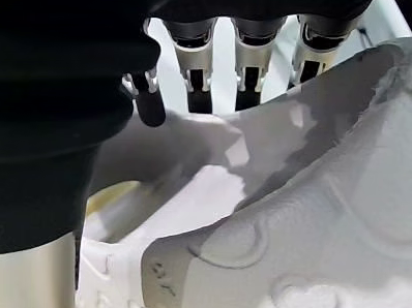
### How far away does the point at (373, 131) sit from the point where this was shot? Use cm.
7.3 cm

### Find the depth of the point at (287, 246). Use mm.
75 mm

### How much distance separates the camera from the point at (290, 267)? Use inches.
3.0 in

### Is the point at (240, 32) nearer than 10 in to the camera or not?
yes

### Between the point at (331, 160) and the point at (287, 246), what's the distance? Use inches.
0.9 in

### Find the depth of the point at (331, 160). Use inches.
2.9 in

